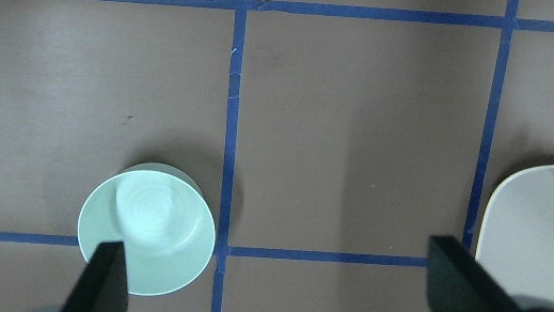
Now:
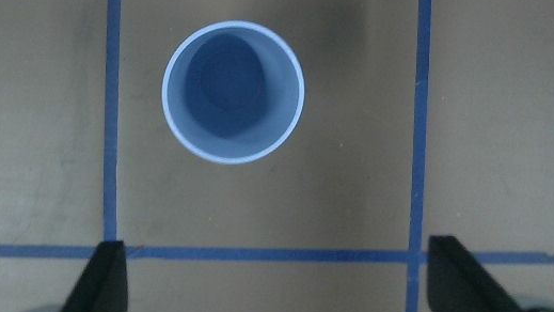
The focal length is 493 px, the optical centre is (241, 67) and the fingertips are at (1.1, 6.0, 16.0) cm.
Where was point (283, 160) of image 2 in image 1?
out of view
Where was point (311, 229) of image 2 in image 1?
out of view
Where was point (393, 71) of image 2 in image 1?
out of view
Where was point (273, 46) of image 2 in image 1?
out of view
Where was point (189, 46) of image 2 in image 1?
out of view
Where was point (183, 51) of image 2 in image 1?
out of view
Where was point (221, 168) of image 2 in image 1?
out of view
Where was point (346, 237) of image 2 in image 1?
[451, 1]
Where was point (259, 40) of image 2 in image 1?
out of view
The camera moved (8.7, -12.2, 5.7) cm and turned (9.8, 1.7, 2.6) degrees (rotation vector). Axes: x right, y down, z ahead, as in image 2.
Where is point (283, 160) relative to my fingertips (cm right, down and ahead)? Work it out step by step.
Match in image 1: out of view, so can't triangulate
Depth ≈ 38.0 cm
Right of the camera = (x - centre x) × depth / focal length = (283 - 241) × 38.0 / 493 = 3.2 cm
Down from the camera = (y - centre y) × depth / focal length = (160 - 67) × 38.0 / 493 = 7.2 cm
From the fingertips = (right, down, depth) - fingertips = (3.2, 7.2, 38.0) - (1.1, 6.0, 16.0) = (2.1, 1.2, 22.0) cm
Would the fingertips close on that exact spot? no
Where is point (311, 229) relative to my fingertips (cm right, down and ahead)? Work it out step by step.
Match in image 1: out of view, so can't triangulate
Depth ≈ 38.2 cm
Right of the camera = (x - centre x) × depth / focal length = (311 - 241) × 38.2 / 493 = 5.4 cm
Down from the camera = (y - centre y) × depth / focal length = (229 - 67) × 38.2 / 493 = 12.6 cm
From the fingertips = (right, down, depth) - fingertips = (5.4, 12.6, 38.2) - (1.1, 6.0, 16.0) = (4.3, 6.6, 22.2) cm
Would the fingertips close on that exact spot? no
